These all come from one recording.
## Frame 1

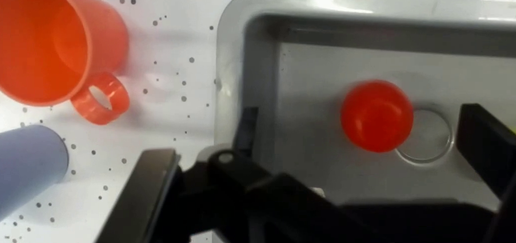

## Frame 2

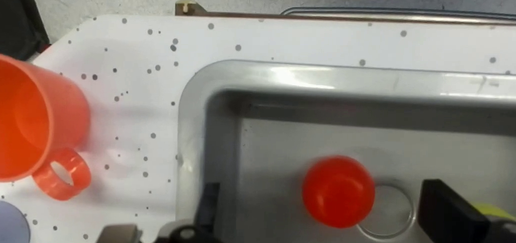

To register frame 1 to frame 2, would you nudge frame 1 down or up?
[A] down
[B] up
A
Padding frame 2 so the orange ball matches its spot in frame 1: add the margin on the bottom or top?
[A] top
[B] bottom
B
